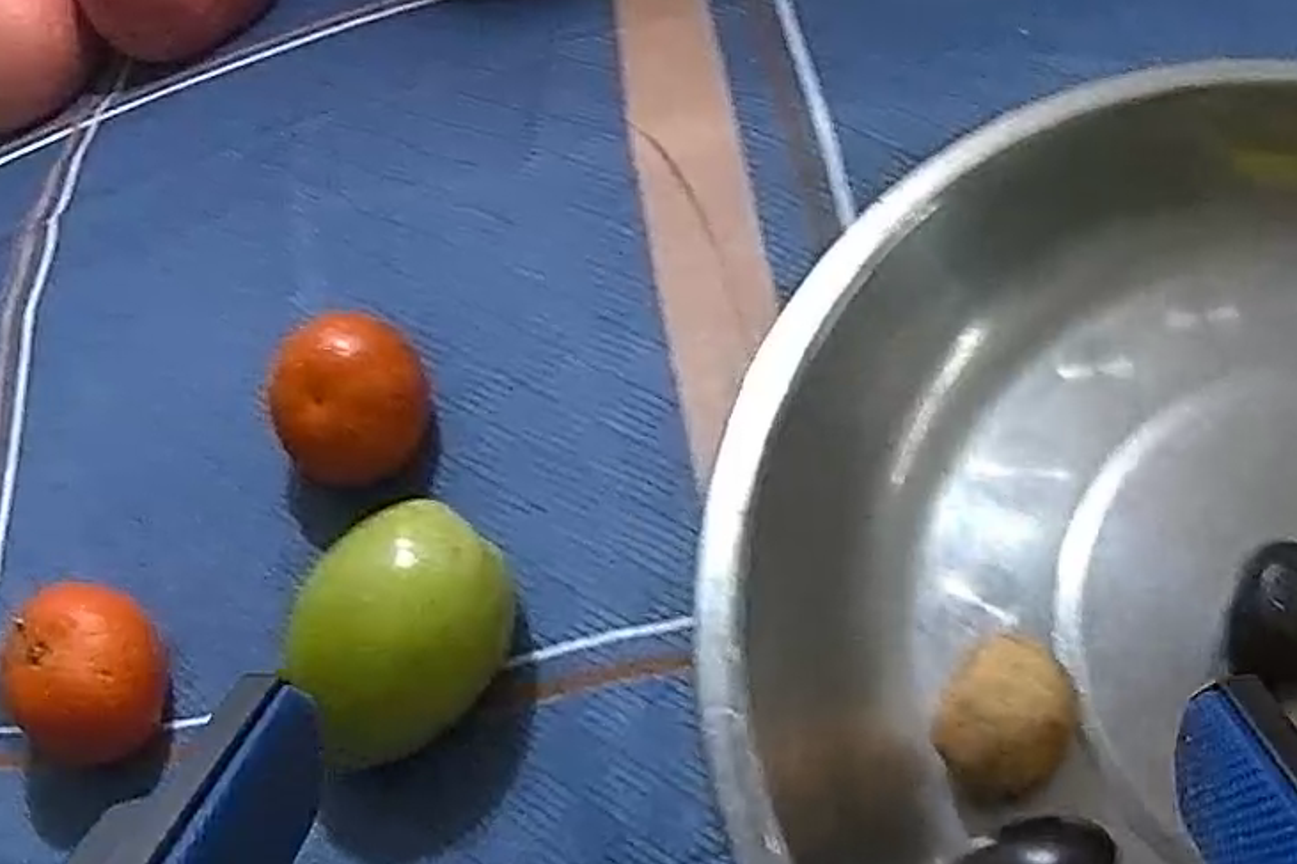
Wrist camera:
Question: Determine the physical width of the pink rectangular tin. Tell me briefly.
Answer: I don't see a pink rectangular tin.

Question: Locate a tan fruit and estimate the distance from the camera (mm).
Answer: [1001, 714], 164 mm

